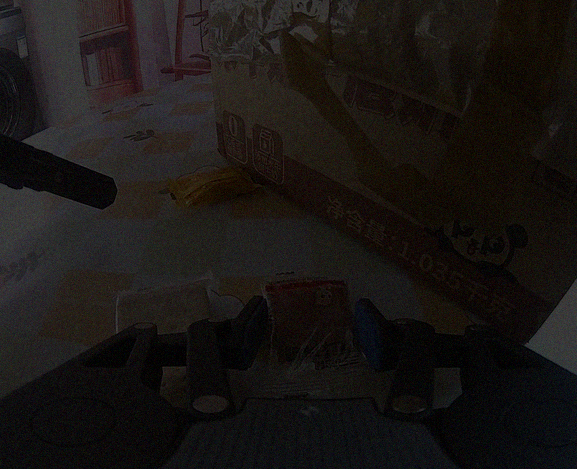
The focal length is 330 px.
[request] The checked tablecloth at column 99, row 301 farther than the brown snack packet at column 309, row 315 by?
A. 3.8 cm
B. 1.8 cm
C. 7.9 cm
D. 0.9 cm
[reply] A
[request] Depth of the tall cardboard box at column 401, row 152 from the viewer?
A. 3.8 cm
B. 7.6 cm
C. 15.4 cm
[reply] C
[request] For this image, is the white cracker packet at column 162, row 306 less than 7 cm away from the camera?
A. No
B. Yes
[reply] A
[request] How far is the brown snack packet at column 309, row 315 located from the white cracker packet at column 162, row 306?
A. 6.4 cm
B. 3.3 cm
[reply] A
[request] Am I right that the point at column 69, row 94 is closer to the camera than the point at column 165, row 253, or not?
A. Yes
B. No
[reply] B
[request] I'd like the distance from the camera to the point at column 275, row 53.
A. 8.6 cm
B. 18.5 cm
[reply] B
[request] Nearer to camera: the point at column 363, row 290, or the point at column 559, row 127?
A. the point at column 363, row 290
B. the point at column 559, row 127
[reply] B
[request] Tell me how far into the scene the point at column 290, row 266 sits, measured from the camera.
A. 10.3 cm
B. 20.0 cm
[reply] B
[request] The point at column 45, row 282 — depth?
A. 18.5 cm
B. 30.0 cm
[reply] A
